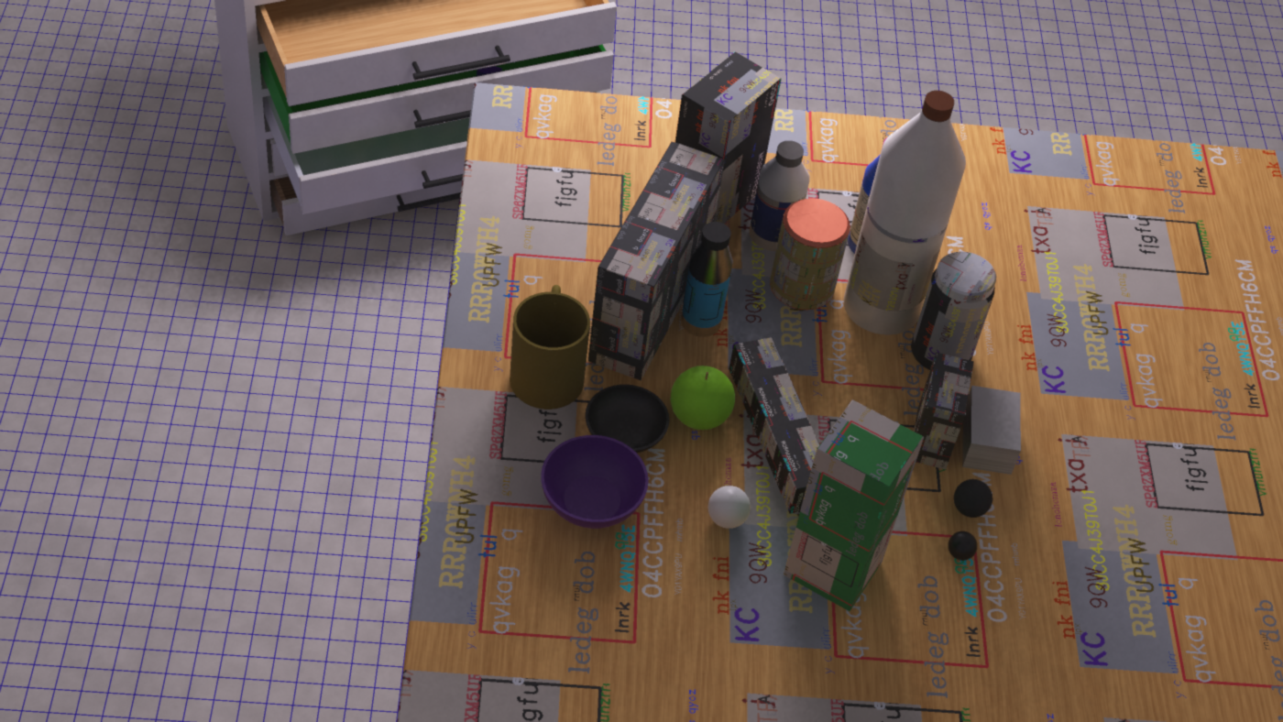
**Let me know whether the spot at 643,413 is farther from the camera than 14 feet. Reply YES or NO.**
NO

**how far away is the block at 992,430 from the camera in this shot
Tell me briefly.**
Somewhere near 6.5 feet.

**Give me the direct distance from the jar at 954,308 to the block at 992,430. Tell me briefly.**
0.4 feet

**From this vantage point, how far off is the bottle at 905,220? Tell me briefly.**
6.5 feet from the camera.

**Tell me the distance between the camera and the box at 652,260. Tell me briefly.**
The depth is 6.4 feet.

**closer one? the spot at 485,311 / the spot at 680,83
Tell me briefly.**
The spot at 485,311 is nearer the lens.

